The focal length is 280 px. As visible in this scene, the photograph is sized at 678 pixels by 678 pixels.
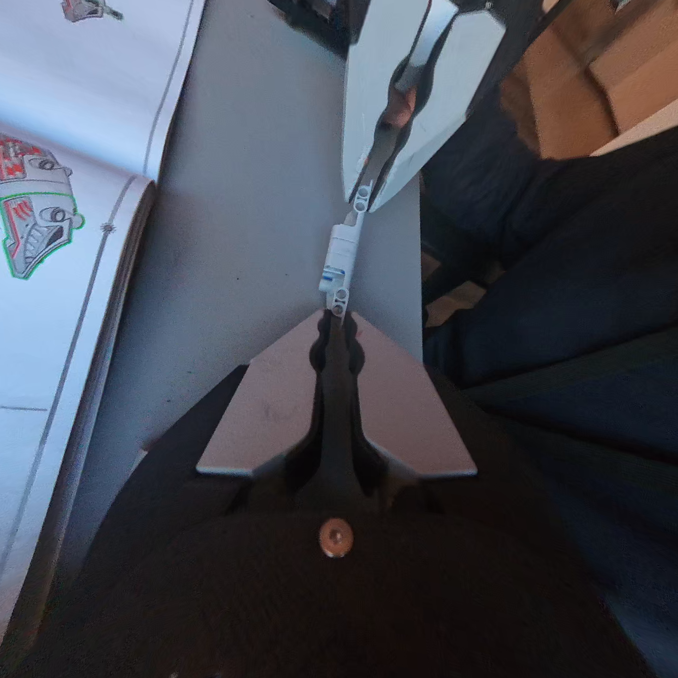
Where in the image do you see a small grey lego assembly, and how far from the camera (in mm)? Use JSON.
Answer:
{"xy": [343, 253], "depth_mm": 148}

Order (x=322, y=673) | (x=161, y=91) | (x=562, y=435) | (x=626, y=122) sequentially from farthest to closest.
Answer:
(x=626, y=122) > (x=562, y=435) > (x=161, y=91) > (x=322, y=673)

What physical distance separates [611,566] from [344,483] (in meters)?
0.162

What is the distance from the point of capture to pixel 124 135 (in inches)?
4.91

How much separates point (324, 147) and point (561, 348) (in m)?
0.222

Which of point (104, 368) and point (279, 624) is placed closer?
point (279, 624)

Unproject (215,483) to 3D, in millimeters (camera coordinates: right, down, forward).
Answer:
(-27, 32, 62)

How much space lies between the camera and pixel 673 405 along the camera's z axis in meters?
0.157

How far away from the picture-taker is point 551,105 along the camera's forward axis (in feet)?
10.216

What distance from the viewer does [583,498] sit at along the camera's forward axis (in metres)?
0.175

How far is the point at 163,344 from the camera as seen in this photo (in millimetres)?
119

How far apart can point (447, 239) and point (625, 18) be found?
581.4cm

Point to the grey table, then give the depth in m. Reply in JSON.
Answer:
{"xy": [256, 183], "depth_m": 0.162}

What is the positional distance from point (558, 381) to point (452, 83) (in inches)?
7.61

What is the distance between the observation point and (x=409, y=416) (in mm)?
77

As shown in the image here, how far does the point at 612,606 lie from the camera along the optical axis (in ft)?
0.517

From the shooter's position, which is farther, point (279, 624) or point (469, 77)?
point (469, 77)

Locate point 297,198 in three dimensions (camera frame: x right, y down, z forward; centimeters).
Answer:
(-2.5, -8.6, 17.4)

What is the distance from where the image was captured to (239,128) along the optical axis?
0.165 m
